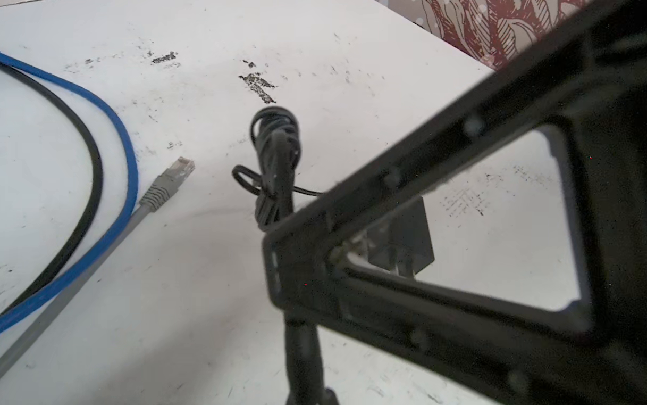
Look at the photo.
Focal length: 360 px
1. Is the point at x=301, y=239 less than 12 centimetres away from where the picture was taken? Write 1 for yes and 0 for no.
1
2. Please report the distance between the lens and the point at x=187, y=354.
About 18.0 centimetres
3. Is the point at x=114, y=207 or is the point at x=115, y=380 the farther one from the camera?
The point at x=114, y=207
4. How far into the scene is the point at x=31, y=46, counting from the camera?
About 30.4 centimetres
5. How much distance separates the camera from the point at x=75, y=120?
About 25.6 centimetres
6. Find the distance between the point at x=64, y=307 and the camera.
About 18.0 centimetres
